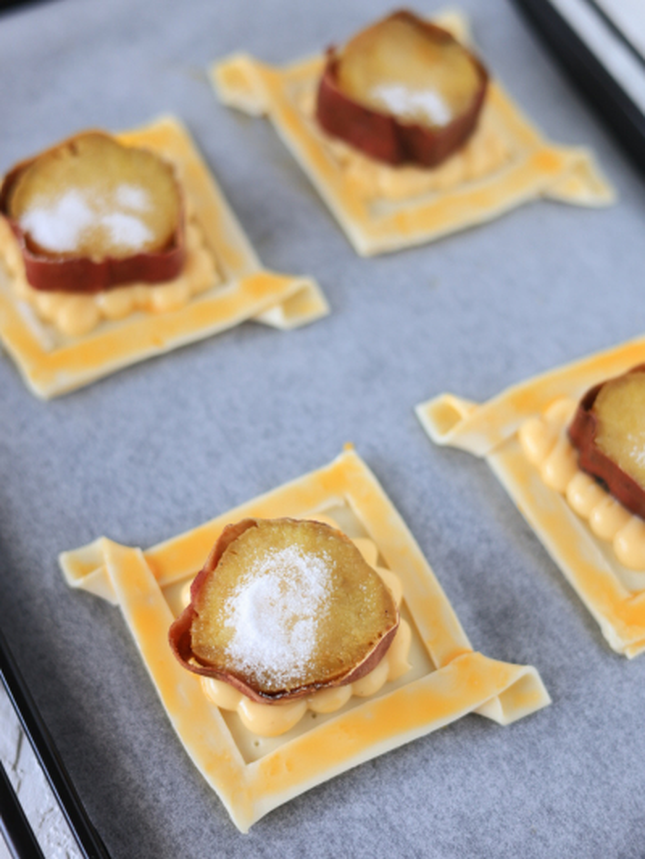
Distance of the yellow custard cream near (324, 697) from the lens?

33.3 cm

Any idea how far the yellow custard cream near (324, 697) is from the roasted sweet potato round near (284, 611)?

2.4 cm

Which of these is closer to the viewer: the point at (295, 268) or the puff pastry square near (360, 719)?

The puff pastry square near (360, 719)

Let me check the distance from the puff pastry square near (360, 719) to the point at (424, 601).

3.6 cm

